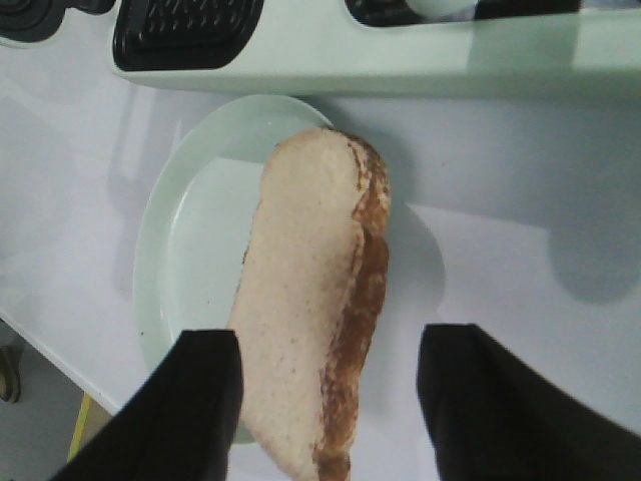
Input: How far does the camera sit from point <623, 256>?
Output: 17.7 cm
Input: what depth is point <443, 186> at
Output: 22.3 cm
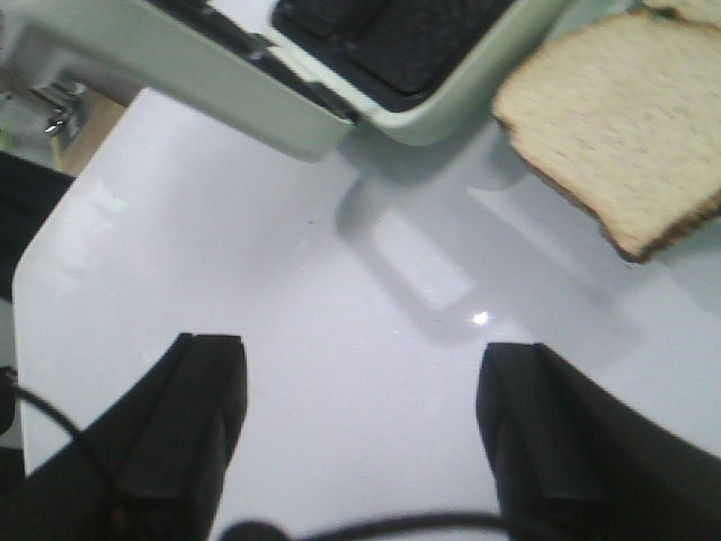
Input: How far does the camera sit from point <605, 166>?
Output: 25.5 cm
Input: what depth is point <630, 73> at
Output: 28.0 cm
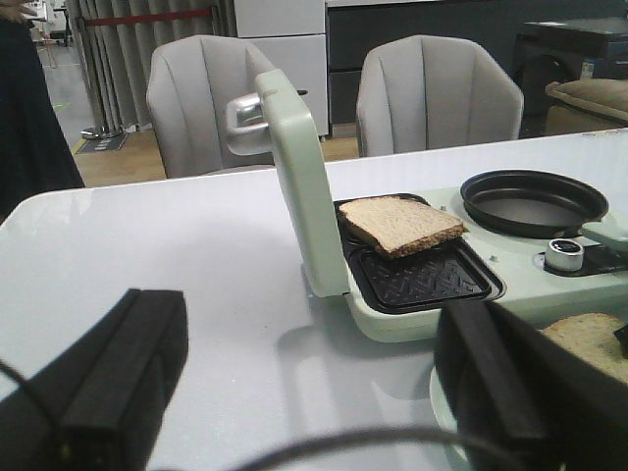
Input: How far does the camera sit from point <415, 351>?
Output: 46.6 cm
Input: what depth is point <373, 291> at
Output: 46.5 cm
